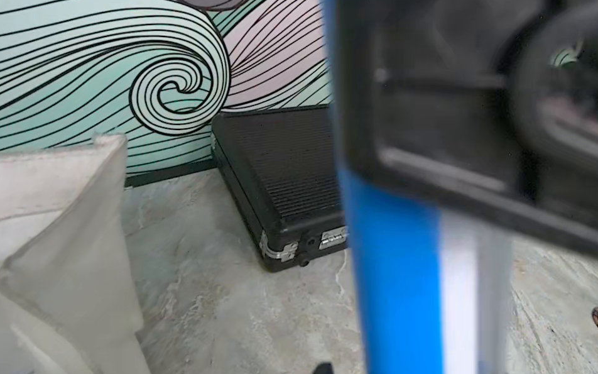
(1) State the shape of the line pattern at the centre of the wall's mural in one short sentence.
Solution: It is a curling spiral.
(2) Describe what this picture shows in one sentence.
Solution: A black hard case with silver latches sits on a marbled grey surface against a wall with a teal and pink wave design, with a whitish fabric item on the left and blurry black, blue and white parts close to the camera on the right.
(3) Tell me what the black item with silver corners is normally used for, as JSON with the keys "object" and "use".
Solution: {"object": "hard case", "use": "storing, carrying and protecting items"}
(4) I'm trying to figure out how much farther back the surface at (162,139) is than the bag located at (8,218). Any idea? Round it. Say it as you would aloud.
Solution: thirteen inches
